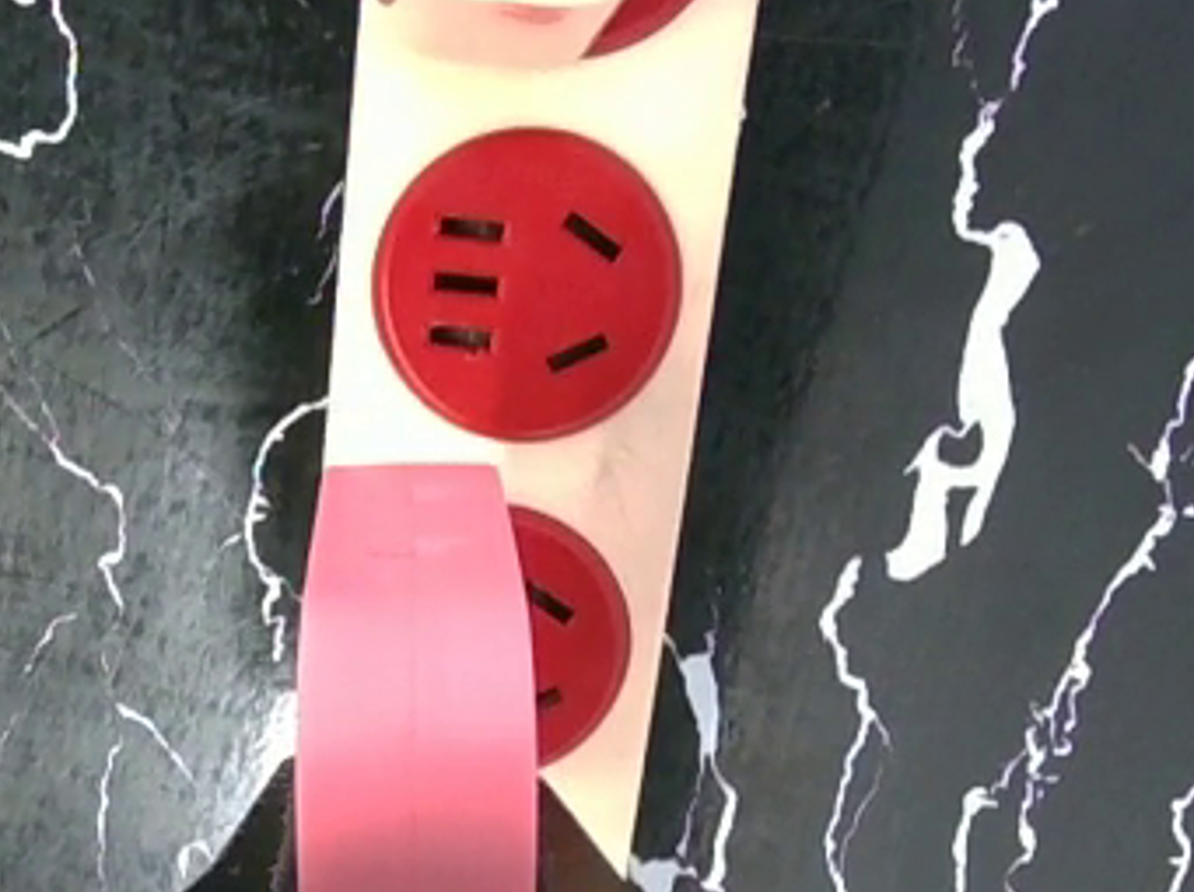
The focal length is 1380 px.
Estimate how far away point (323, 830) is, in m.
0.10
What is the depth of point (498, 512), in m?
0.12
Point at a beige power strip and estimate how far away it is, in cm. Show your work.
Location: (667, 99)
Endpoints: (340, 261), (707, 315)
Size in pixels = √((707 - 340)² + (315 - 261)²) = 371 px
Actual size ≈ 4.4 cm
Depth = focal length × actual size / size in pixels = 1380 × 4.4 / 371 = 16.4 cm
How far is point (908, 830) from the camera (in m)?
0.22
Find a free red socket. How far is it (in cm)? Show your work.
Location: (526, 264)
Endpoints: (528, 131), (528, 439)
Size in pixels = 439 - 131 = 308 px
Actual size ≈ 3.6 cm
Depth = focal length × actual size / size in pixels = 1380 × 3.6 / 308 = 16.1 cm
